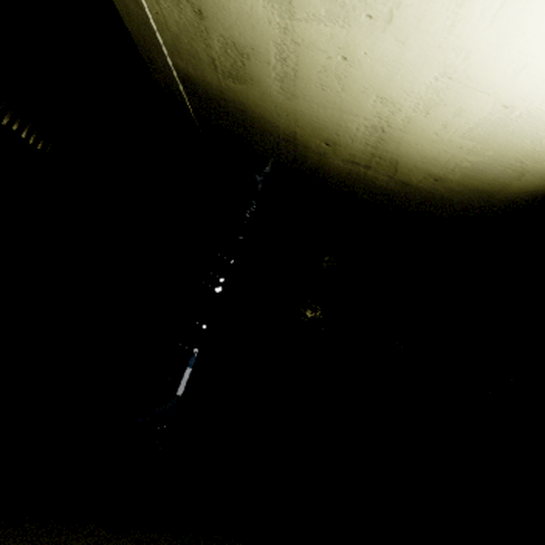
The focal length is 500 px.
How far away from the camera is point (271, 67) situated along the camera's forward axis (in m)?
3.40

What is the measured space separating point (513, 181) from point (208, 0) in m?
2.74

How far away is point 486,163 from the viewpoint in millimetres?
3724

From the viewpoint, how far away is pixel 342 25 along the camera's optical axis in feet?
8.67

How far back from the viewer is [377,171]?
4686mm

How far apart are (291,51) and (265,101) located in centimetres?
92

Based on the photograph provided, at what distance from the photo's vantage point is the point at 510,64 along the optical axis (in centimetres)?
248

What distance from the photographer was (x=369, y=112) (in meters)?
3.57

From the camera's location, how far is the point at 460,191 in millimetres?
4454

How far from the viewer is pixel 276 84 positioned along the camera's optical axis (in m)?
3.64

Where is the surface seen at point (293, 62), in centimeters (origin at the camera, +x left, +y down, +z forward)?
(-15, -147, 324)

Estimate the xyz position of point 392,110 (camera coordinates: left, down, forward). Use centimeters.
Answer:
(-88, -119, 342)

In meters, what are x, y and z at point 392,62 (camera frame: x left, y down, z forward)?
(-0.74, -1.30, 2.84)

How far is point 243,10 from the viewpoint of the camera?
2.82 meters
